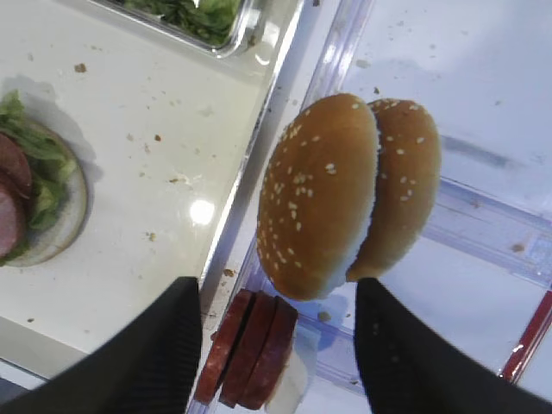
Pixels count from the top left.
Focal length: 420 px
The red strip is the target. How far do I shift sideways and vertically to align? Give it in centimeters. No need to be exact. Right 15 centimetres and down 9 centimetres.
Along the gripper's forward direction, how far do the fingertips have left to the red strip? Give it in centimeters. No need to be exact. 10 centimetres.
